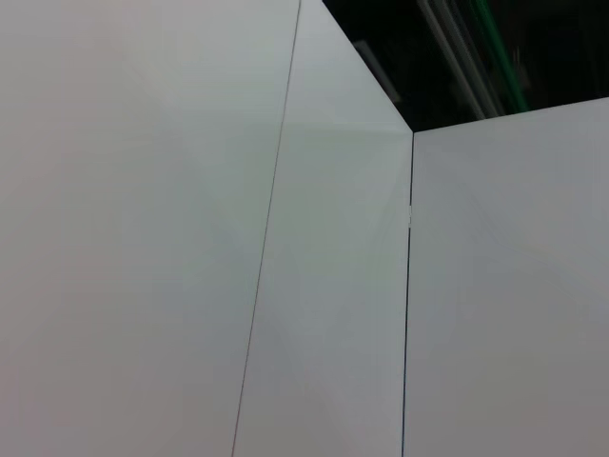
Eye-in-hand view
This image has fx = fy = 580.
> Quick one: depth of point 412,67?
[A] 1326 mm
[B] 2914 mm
B
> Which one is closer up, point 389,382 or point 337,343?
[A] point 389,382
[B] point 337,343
B
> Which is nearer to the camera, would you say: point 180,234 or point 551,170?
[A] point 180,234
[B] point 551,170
A
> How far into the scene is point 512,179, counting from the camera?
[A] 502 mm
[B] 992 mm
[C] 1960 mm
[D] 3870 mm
B
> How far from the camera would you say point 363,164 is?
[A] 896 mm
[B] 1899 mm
A
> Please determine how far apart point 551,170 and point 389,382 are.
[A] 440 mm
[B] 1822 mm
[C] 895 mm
A
